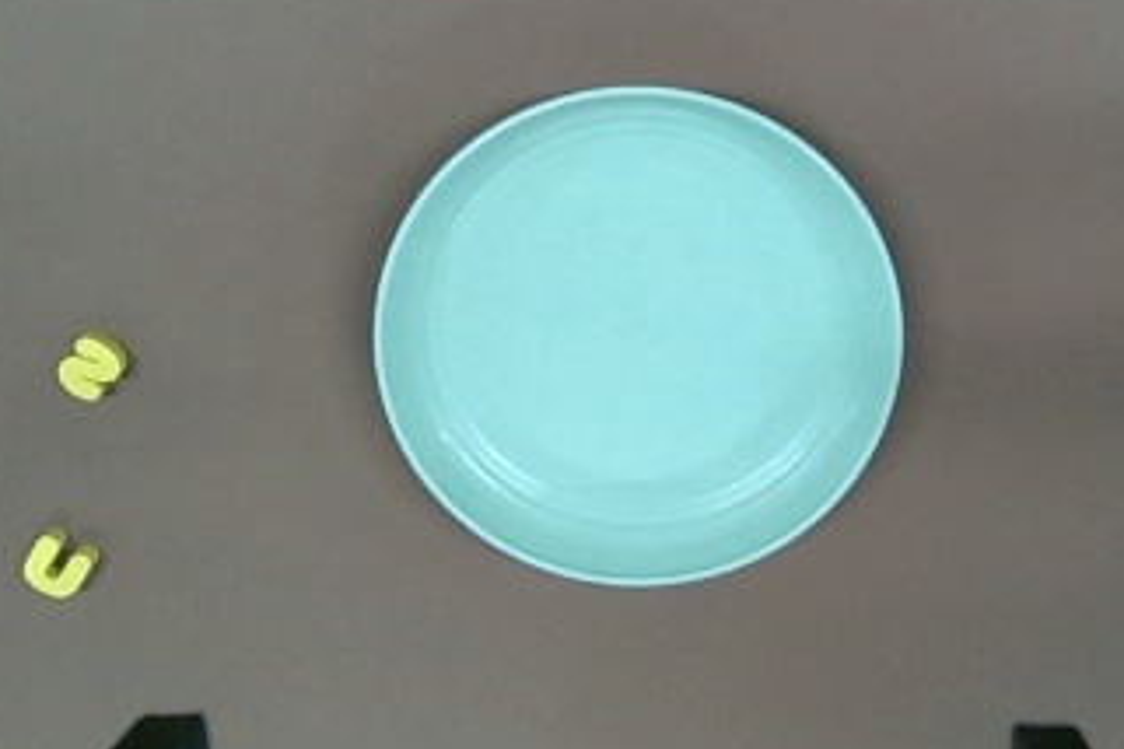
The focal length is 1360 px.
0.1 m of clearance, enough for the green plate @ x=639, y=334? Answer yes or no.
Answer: No.
